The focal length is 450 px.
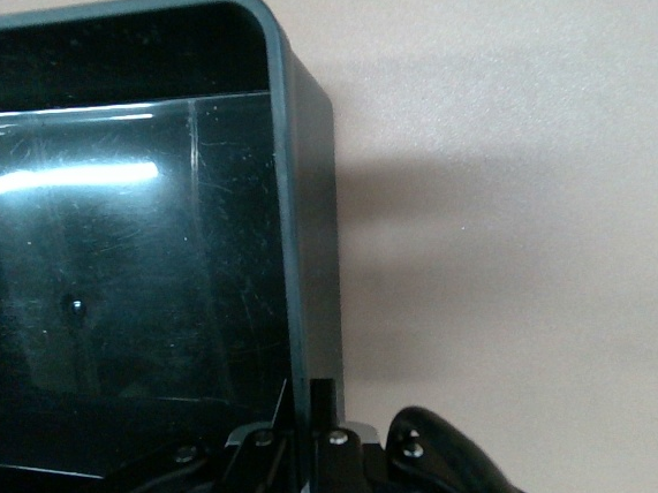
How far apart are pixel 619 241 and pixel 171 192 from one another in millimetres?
217

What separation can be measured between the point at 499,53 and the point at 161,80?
0.472 ft

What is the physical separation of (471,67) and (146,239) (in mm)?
183

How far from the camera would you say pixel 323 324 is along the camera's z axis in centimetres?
16.1

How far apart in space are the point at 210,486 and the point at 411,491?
0.156 feet

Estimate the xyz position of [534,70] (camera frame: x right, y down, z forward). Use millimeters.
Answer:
(90, -78, 192)

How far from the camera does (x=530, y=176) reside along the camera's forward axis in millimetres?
202

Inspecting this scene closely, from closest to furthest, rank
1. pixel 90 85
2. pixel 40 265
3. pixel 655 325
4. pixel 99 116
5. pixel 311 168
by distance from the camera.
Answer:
pixel 311 168, pixel 90 85, pixel 655 325, pixel 99 116, pixel 40 265

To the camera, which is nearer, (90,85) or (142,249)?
(90,85)

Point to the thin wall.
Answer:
(311,249)

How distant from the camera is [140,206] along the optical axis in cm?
23.4

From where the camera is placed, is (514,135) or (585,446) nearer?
(514,135)

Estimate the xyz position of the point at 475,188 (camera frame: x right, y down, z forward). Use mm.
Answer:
(69, -27, 208)

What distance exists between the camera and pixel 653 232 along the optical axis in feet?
0.64

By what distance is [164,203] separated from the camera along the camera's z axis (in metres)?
0.23

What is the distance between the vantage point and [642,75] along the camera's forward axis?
0.604 feet

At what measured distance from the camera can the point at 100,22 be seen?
4.32 inches

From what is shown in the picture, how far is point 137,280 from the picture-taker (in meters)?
0.24
